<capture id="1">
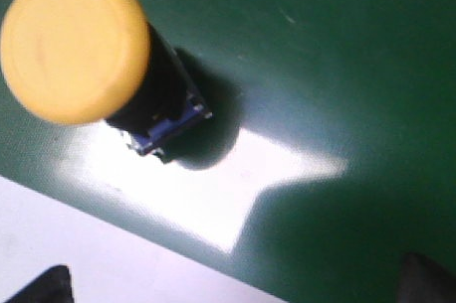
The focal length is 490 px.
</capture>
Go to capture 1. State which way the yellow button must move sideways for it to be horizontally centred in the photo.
right

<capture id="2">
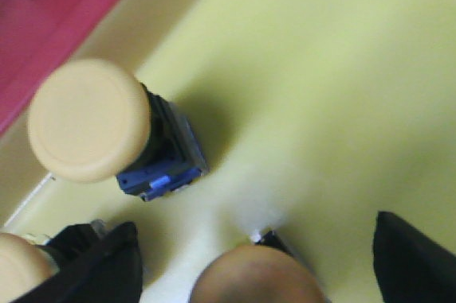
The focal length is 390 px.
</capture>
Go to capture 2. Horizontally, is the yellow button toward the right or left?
left

